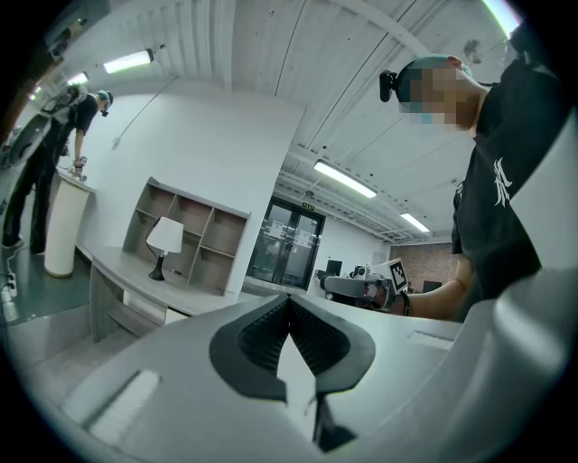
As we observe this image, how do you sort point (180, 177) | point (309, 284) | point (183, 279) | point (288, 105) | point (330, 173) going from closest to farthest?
1. point (183, 279)
2. point (180, 177)
3. point (288, 105)
4. point (330, 173)
5. point (309, 284)

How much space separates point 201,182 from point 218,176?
0.476ft

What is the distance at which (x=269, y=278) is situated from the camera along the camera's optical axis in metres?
3.61

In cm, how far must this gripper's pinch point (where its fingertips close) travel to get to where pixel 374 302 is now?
20.6

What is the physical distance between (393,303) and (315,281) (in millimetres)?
3890

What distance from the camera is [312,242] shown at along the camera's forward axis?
4.04 m

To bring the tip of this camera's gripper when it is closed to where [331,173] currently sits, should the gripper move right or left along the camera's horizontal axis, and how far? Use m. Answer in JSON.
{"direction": "right", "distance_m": 0.632}

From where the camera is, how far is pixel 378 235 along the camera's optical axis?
14.019ft

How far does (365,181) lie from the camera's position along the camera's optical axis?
244.1 cm

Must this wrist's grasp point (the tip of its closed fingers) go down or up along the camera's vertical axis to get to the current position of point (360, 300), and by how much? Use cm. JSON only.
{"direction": "down", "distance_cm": 8.4}

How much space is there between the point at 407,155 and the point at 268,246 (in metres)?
3.58

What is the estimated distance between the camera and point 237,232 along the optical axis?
38.90 inches

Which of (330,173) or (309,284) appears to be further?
(309,284)

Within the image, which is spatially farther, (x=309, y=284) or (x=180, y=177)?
(x=309, y=284)

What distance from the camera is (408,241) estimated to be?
3953 millimetres

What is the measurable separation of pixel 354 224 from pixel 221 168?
159.67 inches

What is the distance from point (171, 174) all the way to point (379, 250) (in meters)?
5.85

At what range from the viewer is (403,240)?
4.17 metres

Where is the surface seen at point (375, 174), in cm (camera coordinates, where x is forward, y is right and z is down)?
(215.0, 157.4, -101.3)

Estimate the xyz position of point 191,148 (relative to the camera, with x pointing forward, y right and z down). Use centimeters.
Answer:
(99.6, -91.0, -75.1)

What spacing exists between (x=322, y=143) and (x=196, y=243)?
218.6cm

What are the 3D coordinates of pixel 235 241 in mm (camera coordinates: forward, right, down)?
(976, -401, 93)

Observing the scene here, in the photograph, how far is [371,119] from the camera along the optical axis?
1276 millimetres

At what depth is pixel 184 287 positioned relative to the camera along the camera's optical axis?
68.4cm

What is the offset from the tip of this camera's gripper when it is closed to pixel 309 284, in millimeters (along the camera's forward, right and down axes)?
(3646, 578, 1535)

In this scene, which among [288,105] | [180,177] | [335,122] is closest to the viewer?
[180,177]

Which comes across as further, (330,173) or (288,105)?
(330,173)
